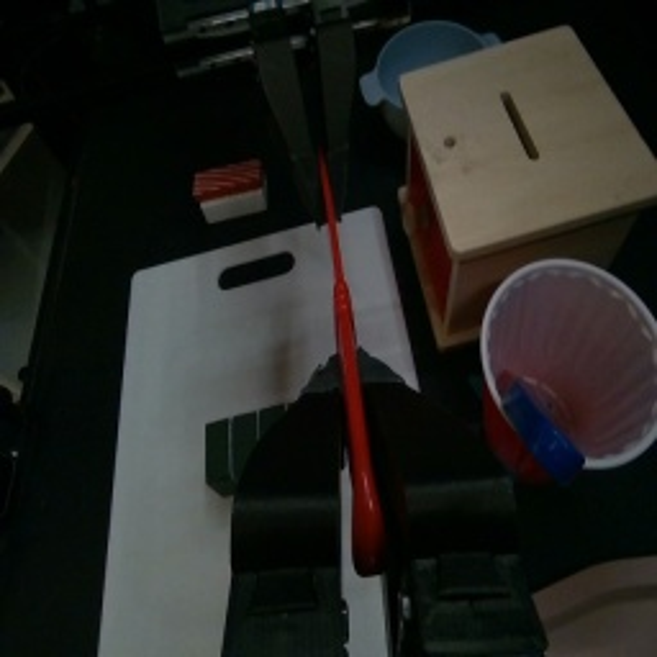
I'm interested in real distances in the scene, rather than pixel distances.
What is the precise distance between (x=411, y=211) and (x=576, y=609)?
0.27 meters

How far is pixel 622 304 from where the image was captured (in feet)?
0.82

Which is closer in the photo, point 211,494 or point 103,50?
point 211,494

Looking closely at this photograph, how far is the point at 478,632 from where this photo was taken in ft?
0.21

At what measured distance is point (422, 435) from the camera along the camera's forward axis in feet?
0.29

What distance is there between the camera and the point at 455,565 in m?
0.07

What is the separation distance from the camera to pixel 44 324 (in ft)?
1.39

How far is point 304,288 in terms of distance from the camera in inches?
15.56

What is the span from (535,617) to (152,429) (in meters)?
0.35

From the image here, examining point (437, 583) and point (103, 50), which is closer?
point (437, 583)

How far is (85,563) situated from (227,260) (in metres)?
0.24

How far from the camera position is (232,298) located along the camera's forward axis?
402 millimetres

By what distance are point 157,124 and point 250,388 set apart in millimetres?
324

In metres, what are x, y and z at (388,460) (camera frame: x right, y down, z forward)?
(0.012, 0.020, 0.082)

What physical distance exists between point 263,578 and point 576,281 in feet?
0.88

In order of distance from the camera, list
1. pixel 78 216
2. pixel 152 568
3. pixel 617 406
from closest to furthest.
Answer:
1. pixel 617 406
2. pixel 152 568
3. pixel 78 216

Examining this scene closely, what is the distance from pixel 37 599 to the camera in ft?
1.05

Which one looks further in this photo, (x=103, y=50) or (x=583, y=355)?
(x=103, y=50)

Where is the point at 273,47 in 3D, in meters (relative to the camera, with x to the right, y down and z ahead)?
(-0.030, -0.109, 0.207)

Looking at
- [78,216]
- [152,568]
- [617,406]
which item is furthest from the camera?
[78,216]

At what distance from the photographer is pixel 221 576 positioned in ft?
1.00

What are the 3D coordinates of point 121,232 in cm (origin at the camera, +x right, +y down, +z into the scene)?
(-24.0, -8.3, 45.7)

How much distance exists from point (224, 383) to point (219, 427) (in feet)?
0.17
